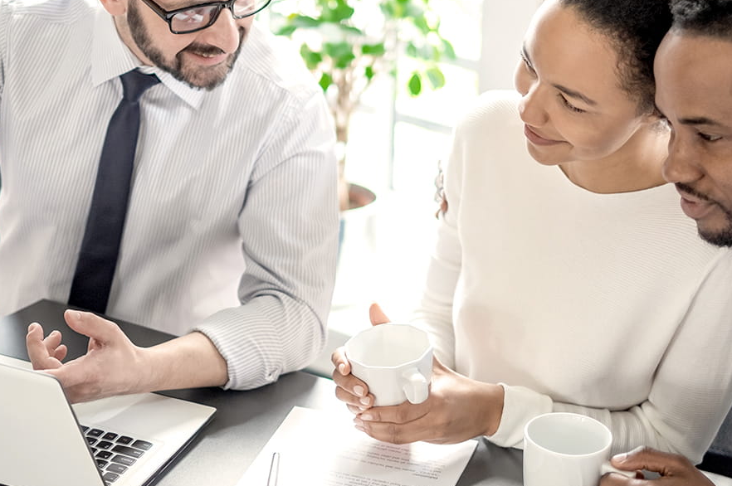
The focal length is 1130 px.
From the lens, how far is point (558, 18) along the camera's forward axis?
4.19ft

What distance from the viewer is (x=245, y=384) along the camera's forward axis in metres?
1.38

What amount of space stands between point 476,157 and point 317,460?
0.52 m

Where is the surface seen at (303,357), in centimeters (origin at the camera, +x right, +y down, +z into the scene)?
(-8, 15, 148)

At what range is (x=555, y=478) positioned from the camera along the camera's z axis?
111 centimetres

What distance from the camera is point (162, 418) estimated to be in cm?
131

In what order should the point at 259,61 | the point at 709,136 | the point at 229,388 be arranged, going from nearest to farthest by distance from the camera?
the point at 709,136
the point at 229,388
the point at 259,61

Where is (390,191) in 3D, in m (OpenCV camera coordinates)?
(0.06, -0.13, 2.74)

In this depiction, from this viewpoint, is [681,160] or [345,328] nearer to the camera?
[681,160]

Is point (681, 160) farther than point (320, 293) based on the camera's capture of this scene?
No

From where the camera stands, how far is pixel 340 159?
2.46m

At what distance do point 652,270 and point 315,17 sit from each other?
1.19 metres

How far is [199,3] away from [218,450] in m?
0.61

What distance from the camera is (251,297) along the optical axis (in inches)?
62.6

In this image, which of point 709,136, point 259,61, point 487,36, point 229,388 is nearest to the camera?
point 709,136

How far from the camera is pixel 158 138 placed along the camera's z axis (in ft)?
5.34

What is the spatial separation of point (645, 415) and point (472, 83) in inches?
51.1

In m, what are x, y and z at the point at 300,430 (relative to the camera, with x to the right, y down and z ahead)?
(-0.08, 0.22, 1.31)

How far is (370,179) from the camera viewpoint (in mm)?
2765

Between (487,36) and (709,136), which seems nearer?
(709,136)

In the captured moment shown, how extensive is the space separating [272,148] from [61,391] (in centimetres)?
68

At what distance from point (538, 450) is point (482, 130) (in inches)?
22.5

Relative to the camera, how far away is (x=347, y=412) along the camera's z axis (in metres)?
1.34
